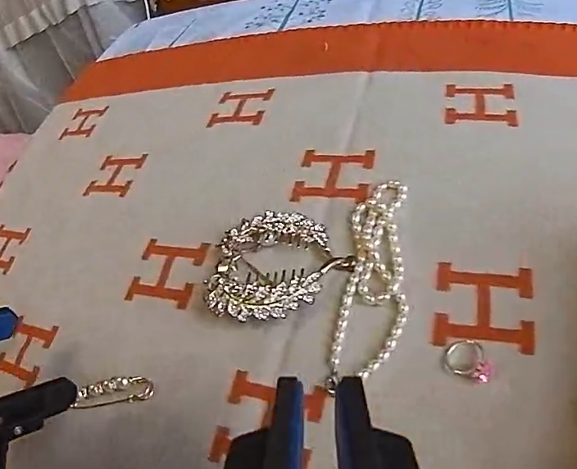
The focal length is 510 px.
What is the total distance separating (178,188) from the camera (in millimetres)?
330

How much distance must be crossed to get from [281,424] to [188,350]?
157mm

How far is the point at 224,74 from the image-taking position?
0.412m

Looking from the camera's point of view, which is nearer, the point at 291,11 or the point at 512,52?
the point at 512,52

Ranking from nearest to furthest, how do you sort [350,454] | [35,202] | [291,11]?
[350,454] → [35,202] → [291,11]

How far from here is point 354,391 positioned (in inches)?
4.29

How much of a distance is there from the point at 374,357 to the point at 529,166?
0.457ft

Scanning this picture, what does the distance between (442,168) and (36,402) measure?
0.789ft

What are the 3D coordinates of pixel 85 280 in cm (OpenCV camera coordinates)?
(-13.0, 2.8, 30.1)

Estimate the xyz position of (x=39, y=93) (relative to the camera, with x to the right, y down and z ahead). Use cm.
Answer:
(-81.1, -46.5, 144.5)

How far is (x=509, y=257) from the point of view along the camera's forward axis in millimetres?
223

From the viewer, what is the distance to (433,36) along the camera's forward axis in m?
0.363

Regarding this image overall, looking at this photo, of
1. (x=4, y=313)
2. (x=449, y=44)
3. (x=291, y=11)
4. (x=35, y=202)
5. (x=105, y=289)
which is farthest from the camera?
(x=291, y=11)

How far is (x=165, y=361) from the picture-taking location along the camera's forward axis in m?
0.243

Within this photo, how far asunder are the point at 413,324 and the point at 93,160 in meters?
0.297

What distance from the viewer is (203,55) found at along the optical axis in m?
0.452

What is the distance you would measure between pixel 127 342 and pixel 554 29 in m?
0.376

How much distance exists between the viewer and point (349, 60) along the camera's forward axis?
1.215 feet

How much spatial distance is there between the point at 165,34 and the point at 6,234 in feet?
0.948

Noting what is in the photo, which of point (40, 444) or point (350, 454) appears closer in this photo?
point (350, 454)

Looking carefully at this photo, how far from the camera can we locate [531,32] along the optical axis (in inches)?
13.23

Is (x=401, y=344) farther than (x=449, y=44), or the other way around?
(x=449, y=44)

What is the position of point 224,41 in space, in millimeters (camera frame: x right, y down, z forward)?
(-63, -186, 457)
